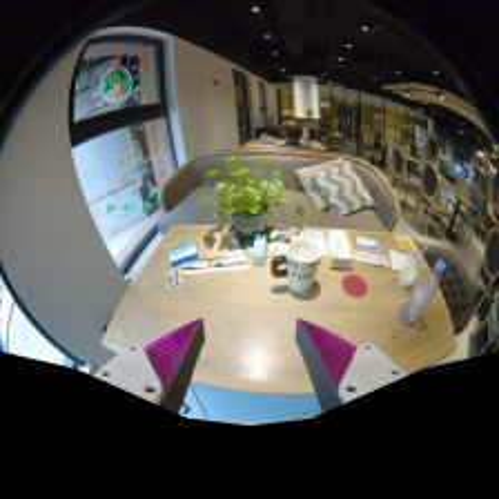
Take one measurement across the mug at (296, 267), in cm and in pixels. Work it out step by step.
Actual size ~ 12.3 cm
Edge pixels: (287, 280), (314, 245)
Size in the image = sqrt((314 - 287)**2 + (280 - 245)**2) = 44 px
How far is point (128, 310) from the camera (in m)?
0.507
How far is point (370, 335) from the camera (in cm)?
40.3
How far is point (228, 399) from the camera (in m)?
0.856
